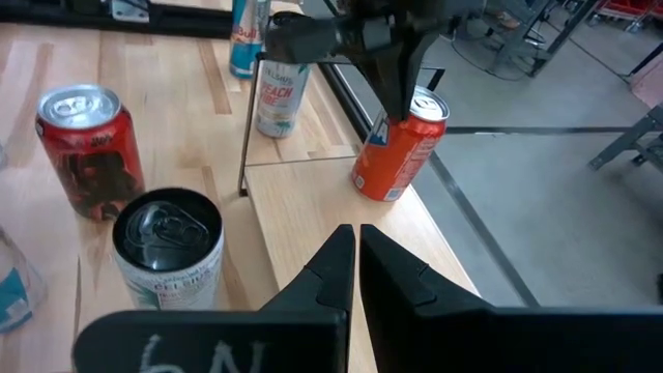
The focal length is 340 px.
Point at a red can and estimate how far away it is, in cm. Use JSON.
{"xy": [397, 147], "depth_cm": 32.8}
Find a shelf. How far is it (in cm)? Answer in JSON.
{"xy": [310, 207], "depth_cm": 35.7}
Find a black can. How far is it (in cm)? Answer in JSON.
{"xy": [169, 254], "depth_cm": 17.5}
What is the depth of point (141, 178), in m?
0.334
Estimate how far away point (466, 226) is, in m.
1.680
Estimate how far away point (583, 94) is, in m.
3.270
